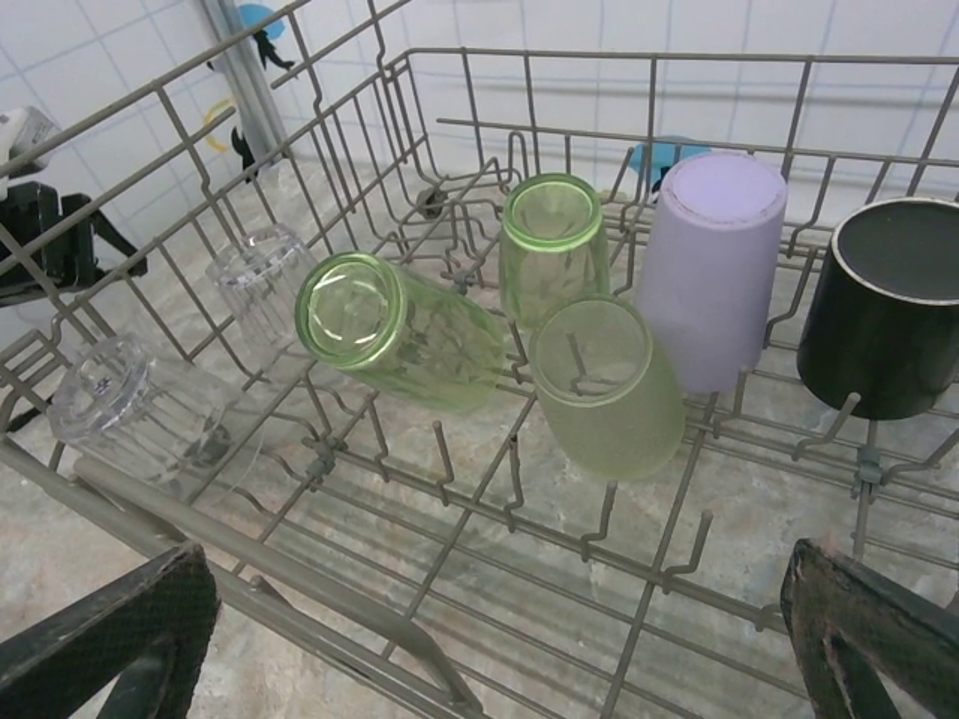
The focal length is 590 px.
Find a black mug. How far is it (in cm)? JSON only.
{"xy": [892, 307], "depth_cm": 28.0}
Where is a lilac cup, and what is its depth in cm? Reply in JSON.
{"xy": [717, 262], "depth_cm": 30.5}
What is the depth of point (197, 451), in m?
0.343
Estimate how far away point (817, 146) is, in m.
0.517
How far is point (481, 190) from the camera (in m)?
0.638
